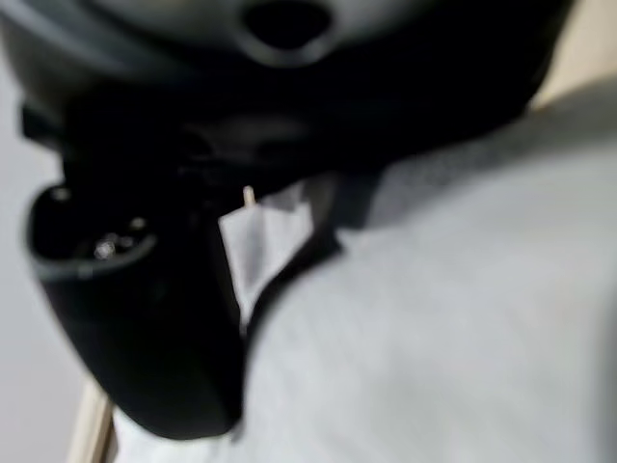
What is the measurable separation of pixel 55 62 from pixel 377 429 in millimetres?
111

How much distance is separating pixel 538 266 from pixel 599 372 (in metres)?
0.034

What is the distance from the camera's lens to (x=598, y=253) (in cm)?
9.5

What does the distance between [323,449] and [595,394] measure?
0.081 m

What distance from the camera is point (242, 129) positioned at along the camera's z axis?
58mm

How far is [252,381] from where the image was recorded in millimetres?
96

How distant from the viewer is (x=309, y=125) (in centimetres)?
5.9

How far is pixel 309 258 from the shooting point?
0.117m

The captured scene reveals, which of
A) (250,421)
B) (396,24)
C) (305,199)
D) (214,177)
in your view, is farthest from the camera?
(305,199)

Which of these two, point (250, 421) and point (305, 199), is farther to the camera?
point (305, 199)

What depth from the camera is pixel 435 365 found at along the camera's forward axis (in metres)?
0.094

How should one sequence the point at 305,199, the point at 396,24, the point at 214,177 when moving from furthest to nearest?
1. the point at 305,199
2. the point at 214,177
3. the point at 396,24

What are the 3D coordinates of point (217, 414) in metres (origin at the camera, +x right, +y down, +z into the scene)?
(-0.025, 0.047, 0.080)

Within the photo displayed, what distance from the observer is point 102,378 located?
0.067 m

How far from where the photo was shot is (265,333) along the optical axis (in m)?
0.103

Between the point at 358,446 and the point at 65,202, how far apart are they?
0.321 feet

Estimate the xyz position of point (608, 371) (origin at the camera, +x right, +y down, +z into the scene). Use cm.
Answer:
(8.8, 3.8, 8.3)

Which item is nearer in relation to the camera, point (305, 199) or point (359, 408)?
point (359, 408)

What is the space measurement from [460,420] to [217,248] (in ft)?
0.288

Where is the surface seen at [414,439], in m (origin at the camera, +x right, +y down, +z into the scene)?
(0.031, 0.058, 0.086)

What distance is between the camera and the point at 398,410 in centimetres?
8.9

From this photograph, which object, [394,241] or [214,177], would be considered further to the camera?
[394,241]

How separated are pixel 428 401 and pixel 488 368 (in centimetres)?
2.1
